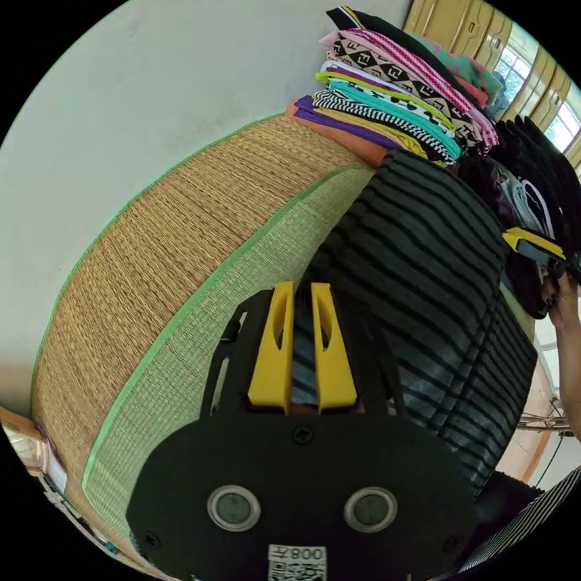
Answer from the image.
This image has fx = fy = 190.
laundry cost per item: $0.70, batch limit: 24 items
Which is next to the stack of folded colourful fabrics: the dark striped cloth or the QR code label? The dark striped cloth is next to the stack of folded colourful fabrics.
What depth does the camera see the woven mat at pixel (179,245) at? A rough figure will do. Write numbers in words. twenty-two centimetres
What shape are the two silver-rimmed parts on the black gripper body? They are round.
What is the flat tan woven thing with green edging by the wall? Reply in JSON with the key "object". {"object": "woven mat"}
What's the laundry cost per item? The laundry cost is $0.70 per item.
